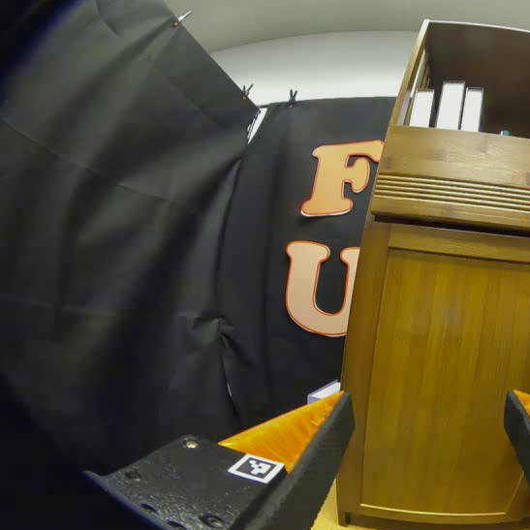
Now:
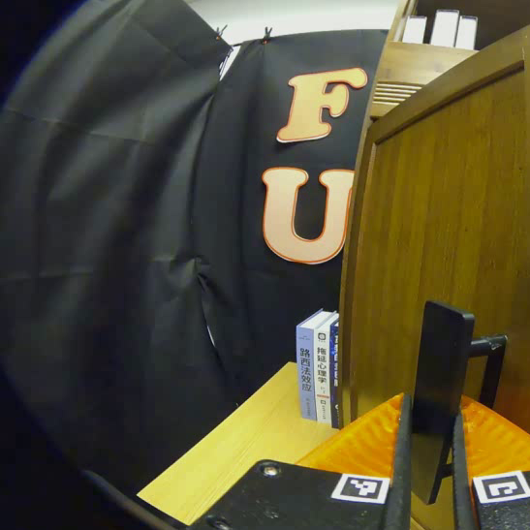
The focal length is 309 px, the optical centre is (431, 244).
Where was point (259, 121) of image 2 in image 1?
[284, 191]
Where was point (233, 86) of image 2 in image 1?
[260, 152]
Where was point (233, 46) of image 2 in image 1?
[259, 107]
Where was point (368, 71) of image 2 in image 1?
[389, 144]
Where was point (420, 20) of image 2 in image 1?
[428, 95]
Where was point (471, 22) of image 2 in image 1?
[477, 95]
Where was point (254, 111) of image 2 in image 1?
[279, 181]
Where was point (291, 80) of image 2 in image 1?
[315, 151]
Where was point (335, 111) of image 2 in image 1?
[357, 187]
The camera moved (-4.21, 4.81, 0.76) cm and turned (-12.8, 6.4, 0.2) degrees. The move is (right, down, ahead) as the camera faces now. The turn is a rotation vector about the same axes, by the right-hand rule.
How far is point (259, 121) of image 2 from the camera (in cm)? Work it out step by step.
Same point in image 1: (284, 191)
Lens distortion: too large to triangulate
Estimated depth ~ 81.4 cm
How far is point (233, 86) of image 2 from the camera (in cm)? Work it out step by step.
Same point in image 1: (260, 152)
Lens distortion: too large to triangulate
Estimated depth ~ 78.8 cm
